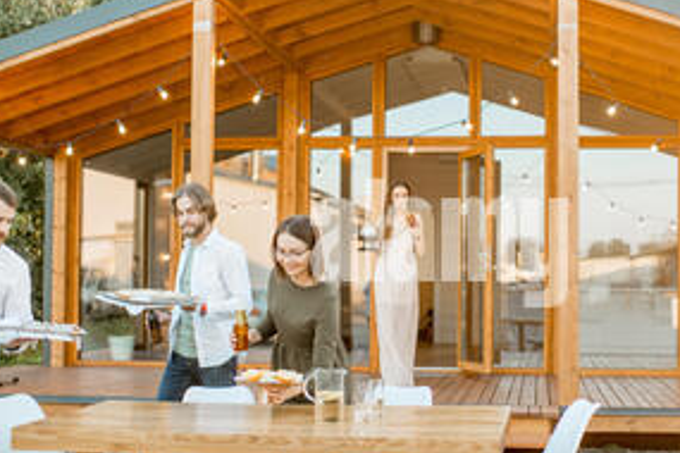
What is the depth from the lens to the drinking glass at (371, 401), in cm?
286.5
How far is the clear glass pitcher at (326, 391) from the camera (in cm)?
274.0
